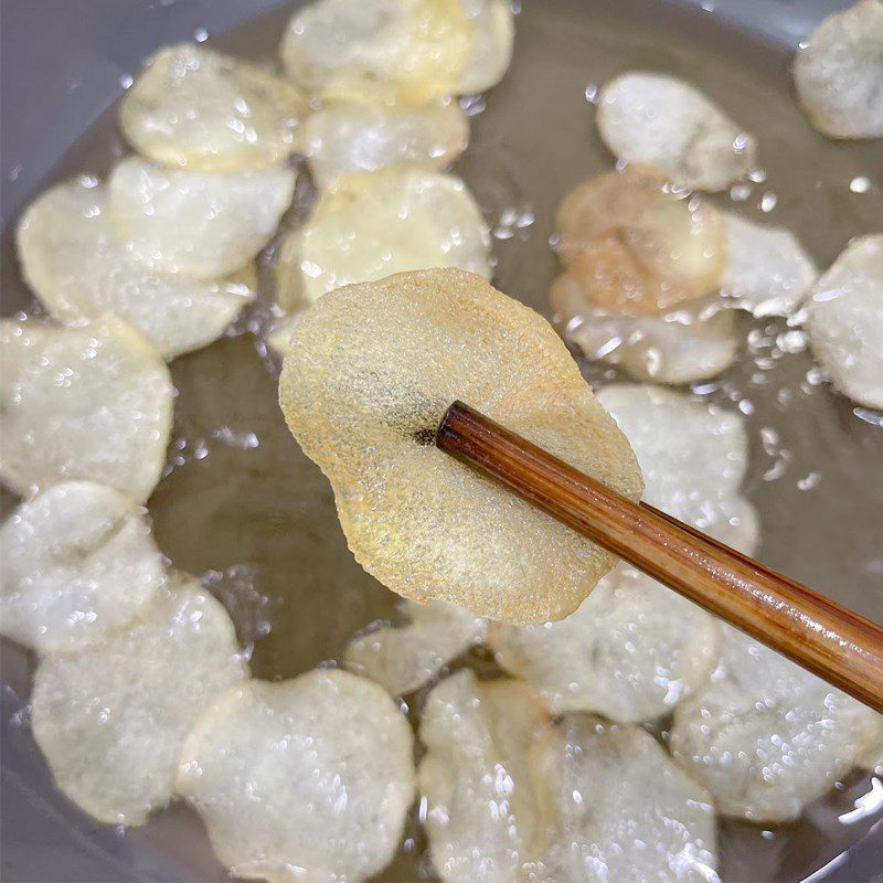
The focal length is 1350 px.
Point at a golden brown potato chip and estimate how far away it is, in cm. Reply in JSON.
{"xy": [396, 461], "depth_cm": 20.0}
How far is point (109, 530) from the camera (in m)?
0.238
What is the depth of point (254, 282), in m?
0.250
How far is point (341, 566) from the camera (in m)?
0.241
